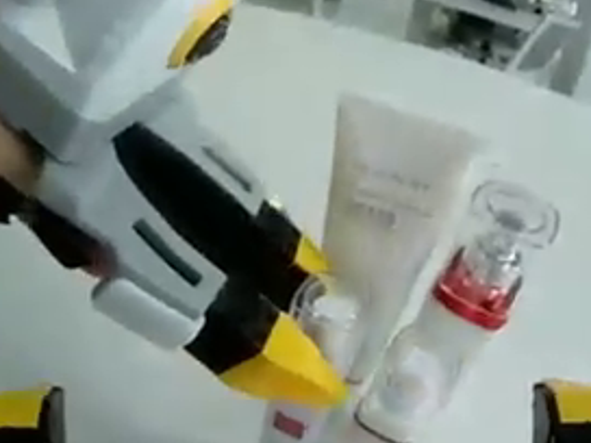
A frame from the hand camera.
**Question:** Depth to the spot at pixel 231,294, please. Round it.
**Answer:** around 15 cm

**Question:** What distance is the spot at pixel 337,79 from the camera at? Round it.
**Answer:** around 76 cm

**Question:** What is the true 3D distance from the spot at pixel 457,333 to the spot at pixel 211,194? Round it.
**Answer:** around 12 cm

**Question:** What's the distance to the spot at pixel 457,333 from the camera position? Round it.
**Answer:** around 19 cm

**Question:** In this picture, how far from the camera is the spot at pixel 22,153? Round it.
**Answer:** around 12 cm

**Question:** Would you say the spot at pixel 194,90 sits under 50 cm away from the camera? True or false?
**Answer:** false

